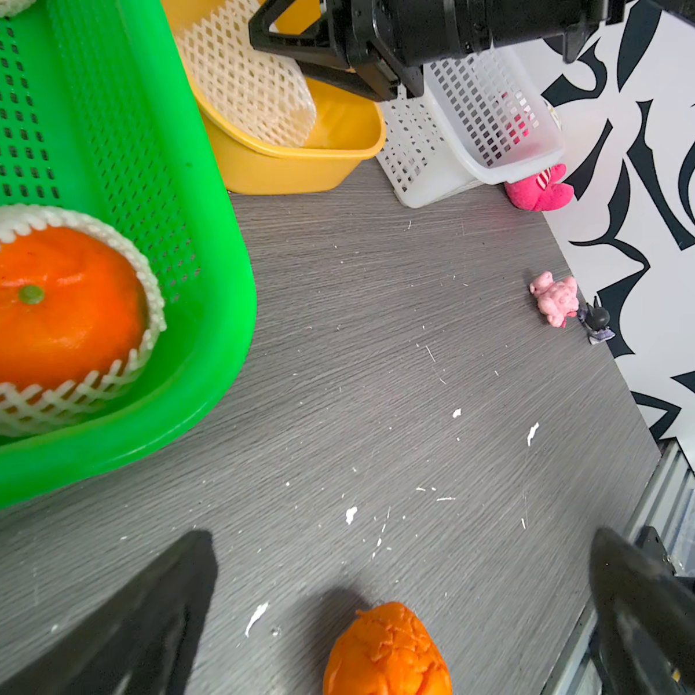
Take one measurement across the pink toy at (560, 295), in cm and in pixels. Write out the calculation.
Physical span ≈ 6.0 cm
Edge pixels: (540, 309), (576, 284)
Span in the image = √((576 - 540)² + (309 - 284)²) = 44 px
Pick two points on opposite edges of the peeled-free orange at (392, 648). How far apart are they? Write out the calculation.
Physical span ≈ 5.6 cm
Edge pixels: (333, 648), (437, 648)
Span in the image = 437 - 333 = 104 px
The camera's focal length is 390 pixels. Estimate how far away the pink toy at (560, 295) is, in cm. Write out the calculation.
Depth = focal length · physical span / span in the image = 390 · 6.0 / 44 = 53.2 cm
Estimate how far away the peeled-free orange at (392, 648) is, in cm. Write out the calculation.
Depth = focal length · physical span / span in the image = 390 · 5.6 / 104 = 21.0 cm
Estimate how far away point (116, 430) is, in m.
0.126
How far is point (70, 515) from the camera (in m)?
0.181
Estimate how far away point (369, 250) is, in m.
0.367
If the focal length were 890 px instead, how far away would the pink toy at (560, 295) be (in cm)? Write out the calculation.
Depth = focal length · physical span / span in the image = 890 · 6.0 / 44 = 121.4 cm
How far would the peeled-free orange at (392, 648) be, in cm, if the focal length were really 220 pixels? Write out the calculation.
Depth = focal length · physical span / span in the image = 220 · 5.6 / 104 = 11.8 cm
